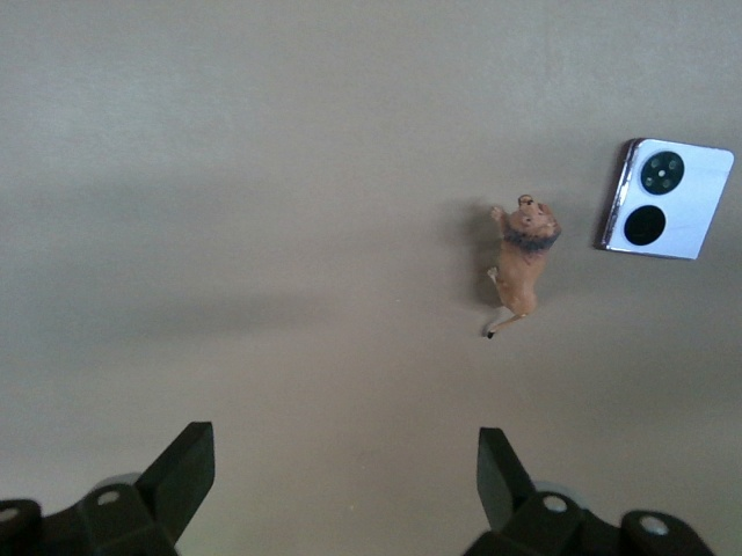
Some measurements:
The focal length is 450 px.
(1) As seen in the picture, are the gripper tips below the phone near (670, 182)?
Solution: yes
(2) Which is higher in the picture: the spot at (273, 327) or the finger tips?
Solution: the spot at (273, 327)
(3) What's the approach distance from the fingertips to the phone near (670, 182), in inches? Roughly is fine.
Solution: ~7 in
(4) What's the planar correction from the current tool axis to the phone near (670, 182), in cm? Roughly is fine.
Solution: 23 cm right, 12 cm up
